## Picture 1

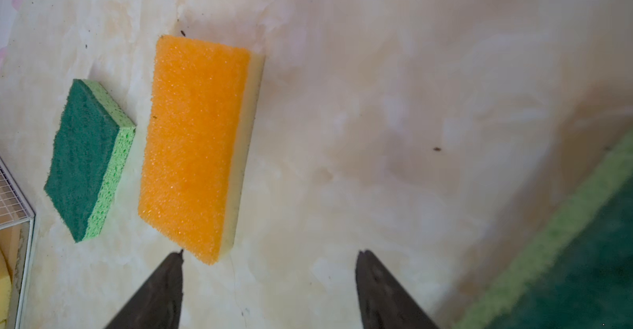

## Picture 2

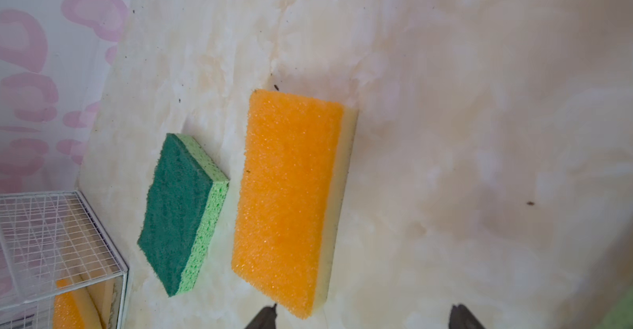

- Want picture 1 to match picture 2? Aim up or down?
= up
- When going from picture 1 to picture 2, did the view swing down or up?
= up
